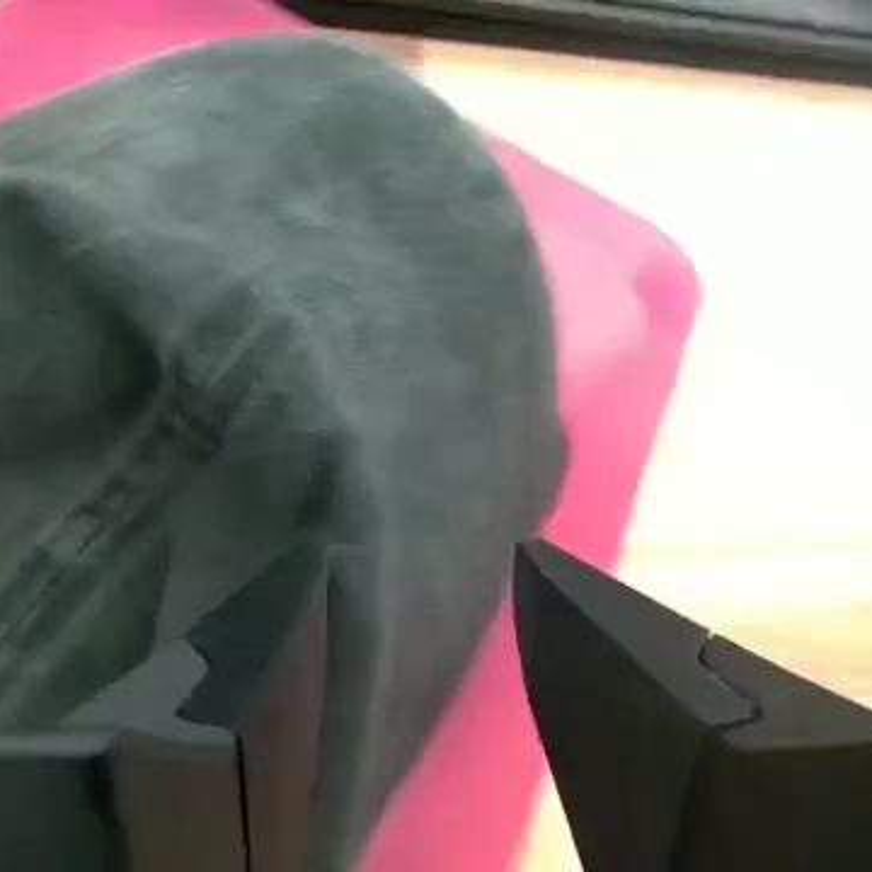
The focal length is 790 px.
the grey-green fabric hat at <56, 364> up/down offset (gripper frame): 2.1 centimetres up.
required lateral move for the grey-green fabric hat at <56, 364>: Left.
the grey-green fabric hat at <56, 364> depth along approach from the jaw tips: 4.0 centimetres.
